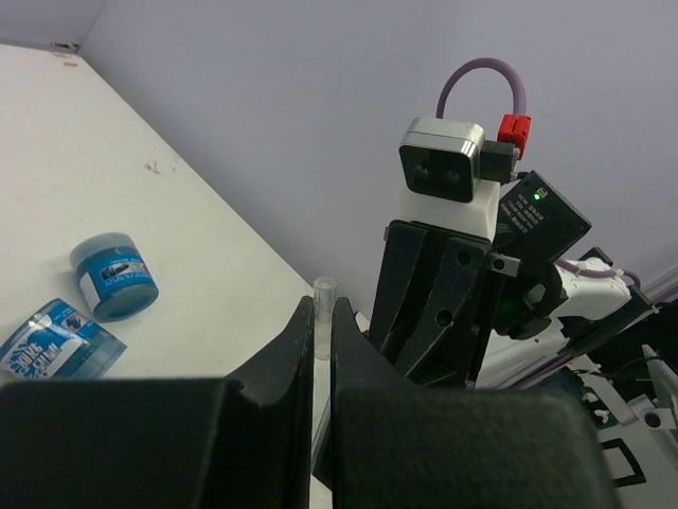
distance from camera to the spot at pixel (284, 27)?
693 mm
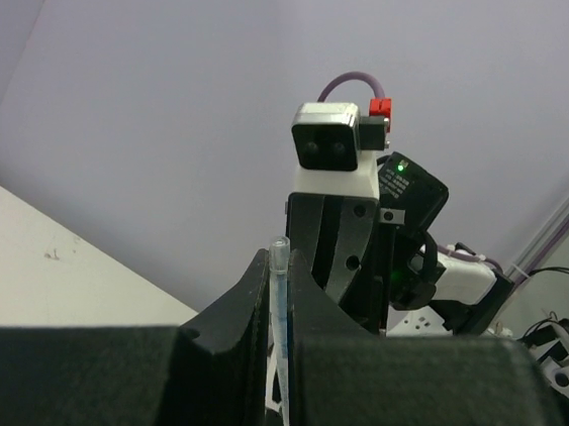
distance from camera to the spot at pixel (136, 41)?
747 mm
